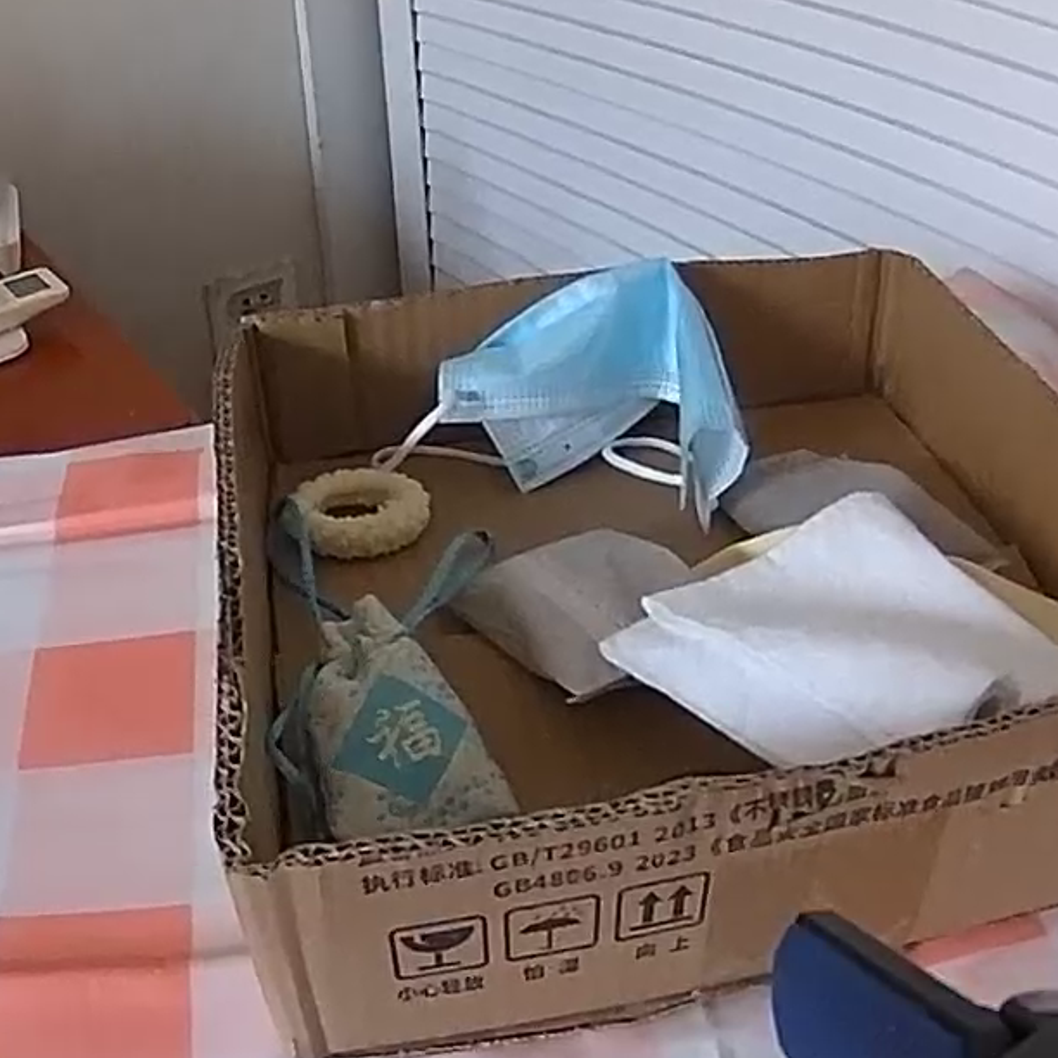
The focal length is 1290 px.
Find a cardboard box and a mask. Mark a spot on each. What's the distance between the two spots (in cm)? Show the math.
Cardboard box: pixel (652, 863), depth ≈ 25.6 cm
Mask: pixel (557, 388), depth ≈ 42.6 cm
Difference across the image ≈ 12.8 cm
Depth difference = 42.6 - 25.6 = 17.0 cm
Straight-line distance = √(difference across the image² + depth difference²) = √(12.8² + 17.0²) = 21.3 cm
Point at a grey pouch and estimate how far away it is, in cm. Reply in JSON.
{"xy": [547, 605], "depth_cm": 35.0}
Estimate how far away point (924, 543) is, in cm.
33.6
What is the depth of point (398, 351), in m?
0.45
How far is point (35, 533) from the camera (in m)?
0.47
